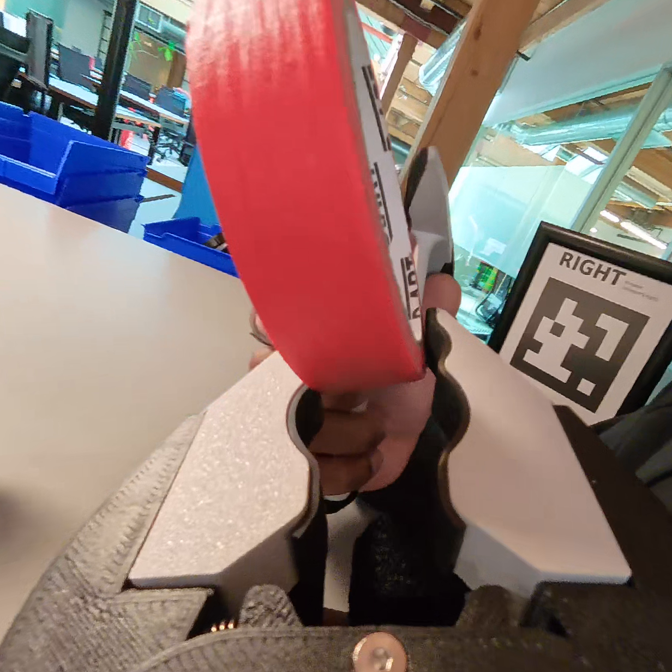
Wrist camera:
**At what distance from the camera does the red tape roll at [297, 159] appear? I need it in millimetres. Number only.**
72

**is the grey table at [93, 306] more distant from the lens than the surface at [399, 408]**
Yes.

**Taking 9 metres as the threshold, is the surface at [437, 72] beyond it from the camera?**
No.

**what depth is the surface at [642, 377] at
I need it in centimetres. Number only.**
54.0

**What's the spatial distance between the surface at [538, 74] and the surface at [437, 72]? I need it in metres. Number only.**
1.134

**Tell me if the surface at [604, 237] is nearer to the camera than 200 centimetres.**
No.

